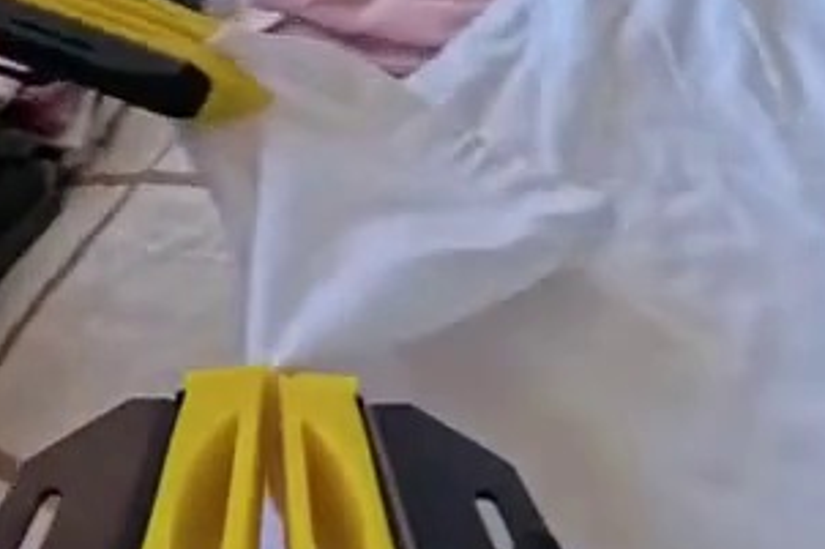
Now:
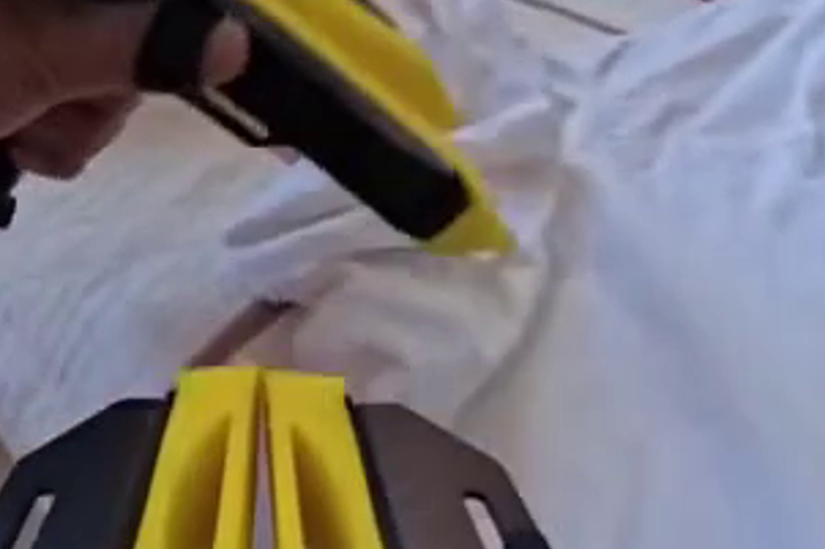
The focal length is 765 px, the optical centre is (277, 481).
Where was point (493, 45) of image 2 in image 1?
[221, 268]
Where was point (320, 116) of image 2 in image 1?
moved
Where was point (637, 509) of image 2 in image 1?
out of view
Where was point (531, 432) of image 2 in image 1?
out of view
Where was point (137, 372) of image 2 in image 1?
out of view
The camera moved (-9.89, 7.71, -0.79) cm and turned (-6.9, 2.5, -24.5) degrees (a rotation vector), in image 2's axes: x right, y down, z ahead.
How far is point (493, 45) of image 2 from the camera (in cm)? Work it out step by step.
Same point in image 1: (221, 268)
Lens distortion: too large to triangulate
Depth ≈ 34.9 cm
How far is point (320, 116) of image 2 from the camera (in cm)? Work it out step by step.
Same point in image 1: it moved, so can't triangulate
Depth ≈ 16.6 cm
